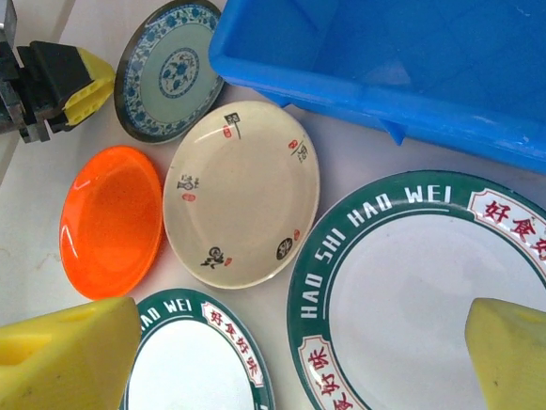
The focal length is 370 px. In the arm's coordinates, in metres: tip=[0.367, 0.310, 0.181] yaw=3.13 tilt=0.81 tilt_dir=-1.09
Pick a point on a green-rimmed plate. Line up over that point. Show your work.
Green-rimmed plate: at (440, 297)
Where the gripper would land: (412, 288)
Error right in the image: about 0.017 m
Error up in the image: about -0.005 m
Image right, in the arm's axes = (cos(yaw), sin(yaw)) = (cos(3.13), sin(3.13)) = (-1.000, 0.012)
Image up, in the arm's axes = (-sin(yaw), cos(yaw)) = (-0.012, -1.000)
Move = error right * image right + error up * image up = 0.017 * (-1.000, 0.012) + (-0.005) * (-0.012, -1.000) = (-0.017, 0.005) m
New position = tip + move = (0.367, 0.310) + (-0.017, 0.005) = (0.350, 0.315) m
Distance to move = sqrt((-0.017)^2 + 0.005^2) = 0.018 m
Lined up already (within 0.02 m)? 0.018 < 0.02, so yes
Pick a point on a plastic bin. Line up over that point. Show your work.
Plastic bin: at (451, 44)
Where the gripper would land: (412, 288)
Error right in the image: about 0.037 m
Error up in the image: about 0.160 m
Image right, in the arm's axes = (cos(yaw), sin(yaw)) = (cos(3.13), sin(3.13)) = (-1.000, 0.012)
Image up, in the arm's axes = (-sin(yaw), cos(yaw)) = (-0.012, -1.000)
Move = error right * image right + error up * image up = 0.037 * (-1.000, 0.012) + 0.160 * (-0.012, -1.000) = (-0.039, -0.160) m
New position = tip + move = (0.367, 0.310) + (-0.039, -0.160) = (0.328, 0.150) m
Distance to move = sqrt((-0.039)^2 + (-0.160)^2) = 0.165 m
Lined up already (within 0.02 m)? 0.165 >= 0.02, so no
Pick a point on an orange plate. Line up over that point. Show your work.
Orange plate: at (108, 223)
Where the gripper would land: (412, 288)
Error right in the image: about -0.294 m
Error up in the image: about 0.056 m
Image right, in the arm's axes = (cos(yaw), sin(yaw)) = (cos(3.13), sin(3.13)) = (-1.000, 0.012)
Image up, in the arm's axes = (-sin(yaw), cos(yaw)) = (-0.012, -1.000)
Move = error right * image right + error up * image up = -0.294 * (-1.000, 0.012) + 0.056 * (-0.012, -1.000) = (0.293, -0.060) m
New position = tip + move = (0.367, 0.310) + (0.293, -0.060) = (0.660, 0.250) m
Distance to move = sqrt(0.293^2 + (-0.060)^2) = 0.299 m
Lined up already (within 0.02 m)? 0.299 >= 0.02, so no
